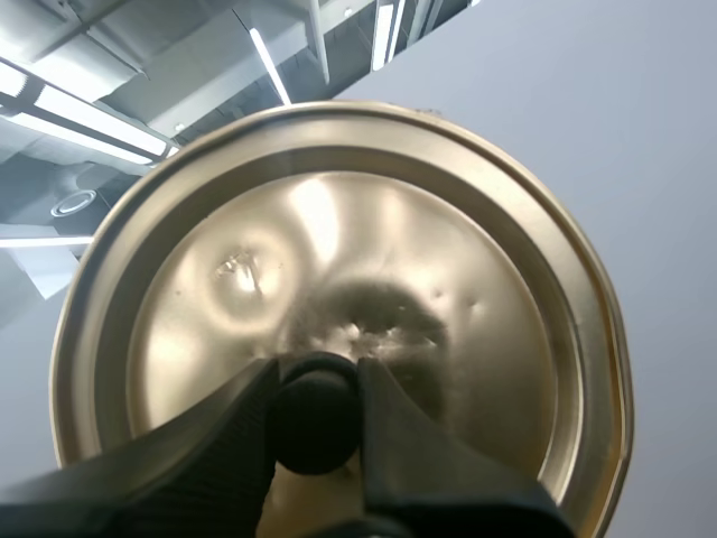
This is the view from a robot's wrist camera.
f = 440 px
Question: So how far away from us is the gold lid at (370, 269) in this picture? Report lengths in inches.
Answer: 6 inches

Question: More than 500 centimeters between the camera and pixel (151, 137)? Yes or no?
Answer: no

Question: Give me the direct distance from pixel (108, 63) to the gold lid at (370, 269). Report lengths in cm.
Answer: 242 centimeters

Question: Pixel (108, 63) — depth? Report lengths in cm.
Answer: 202 centimeters

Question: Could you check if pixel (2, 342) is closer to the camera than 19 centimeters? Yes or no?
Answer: no

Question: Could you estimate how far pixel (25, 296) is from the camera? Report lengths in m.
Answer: 2.60 meters

